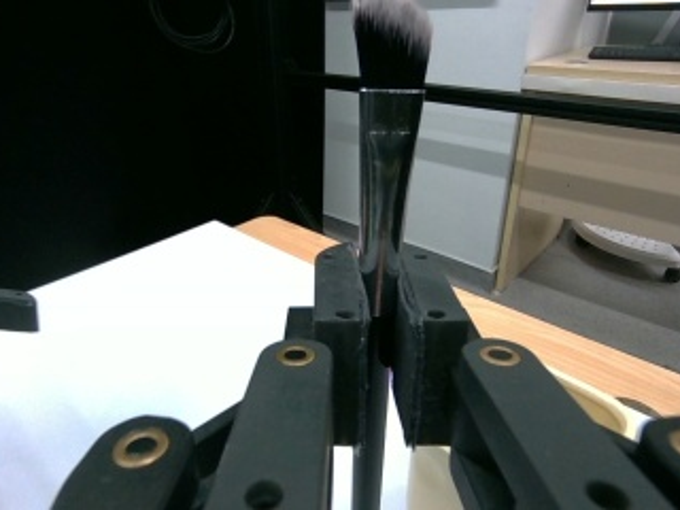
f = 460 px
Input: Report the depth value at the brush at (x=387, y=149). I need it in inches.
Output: 3.3 inches.
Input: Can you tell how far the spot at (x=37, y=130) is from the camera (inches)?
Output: 45.5 inches.
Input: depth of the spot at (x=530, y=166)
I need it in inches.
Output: 55.2 inches.
